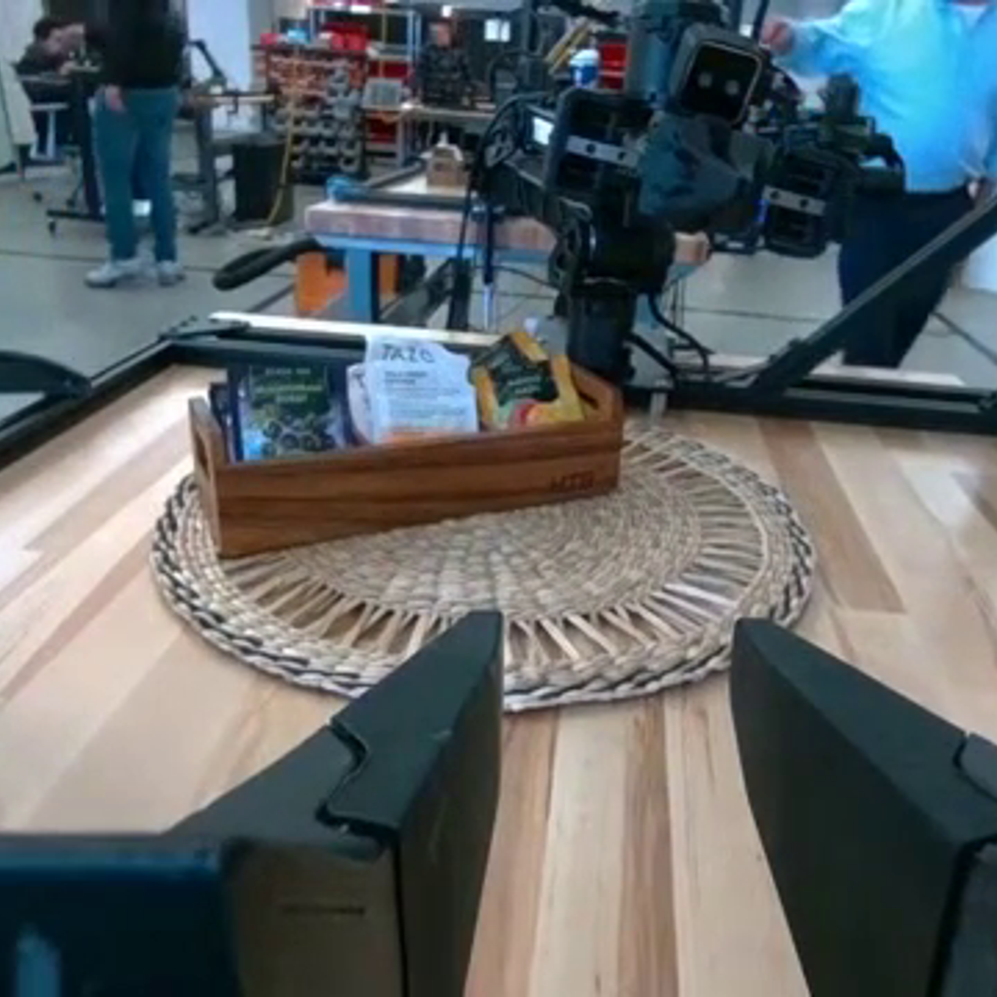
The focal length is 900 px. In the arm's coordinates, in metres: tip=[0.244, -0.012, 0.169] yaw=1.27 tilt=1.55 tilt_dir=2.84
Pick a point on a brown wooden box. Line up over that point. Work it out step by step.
Brown wooden box: at (402, 474)
Where the gripper would land: below the image
Gap right in the image ~ -0.090 m
Gap up in the image ~ 0.381 m
Image right, in the arm's axes = (cos(yaw), sin(yaw)) = (cos(1.27), sin(1.27)) = (0.296, 0.955)
Image up, in the arm's axes = (-sin(yaw), cos(yaw)) = (-0.955, 0.296)
Move = gap right * image right + gap up * image up = -0.090 * (0.296, 0.955) + 0.381 * (-0.955, 0.296) = (-0.390, 0.027) m
Goal = tip + move = (0.244, -0.012) + (-0.390, 0.027) = (-0.146, 0.015) m
Distance to move = sqrt((-0.390)**2 + 0.027**2) = 0.391 m
Lined up before the move (within 0.02 m)? 0.391 >= 0.02, so no
